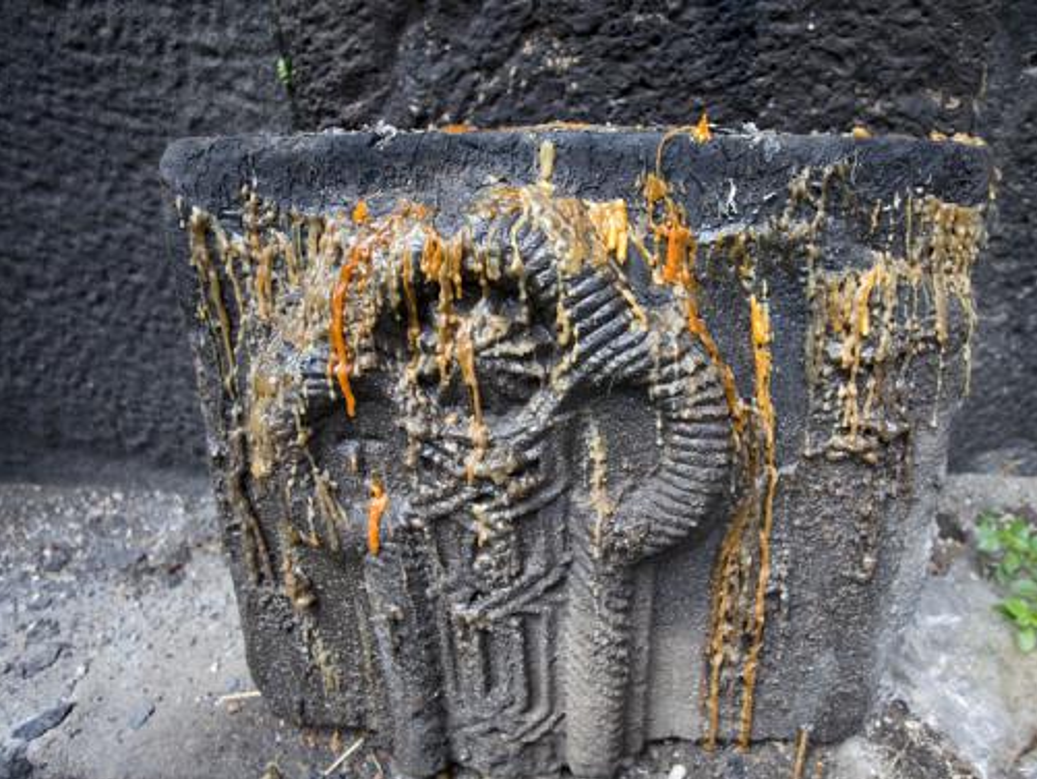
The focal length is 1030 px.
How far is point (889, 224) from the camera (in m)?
0.44
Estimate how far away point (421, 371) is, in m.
0.44
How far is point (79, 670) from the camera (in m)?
0.63
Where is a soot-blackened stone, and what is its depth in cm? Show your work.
Position in the image: (578, 423)
Endpoints: (212, 436), (951, 411)
Size in pixels = √((951 - 212)² + (436 - 411)²) = 739 px
Real size ≈ 32.4 cm
Distance = focal length × real size / size in pixels = 1030 × 32.4 / 739 = 45.2 cm
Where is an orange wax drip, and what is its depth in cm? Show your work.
Position in the image: (336, 330)
Endpoints: (346, 413), (357, 245)
Size in pixels = √((357 - 346)² + (413 - 245)²) = 168 px
Real size ≈ 7.1 cm
Distance = focal length × real size / size in pixels = 1030 × 7.1 / 168 = 43.5 cm
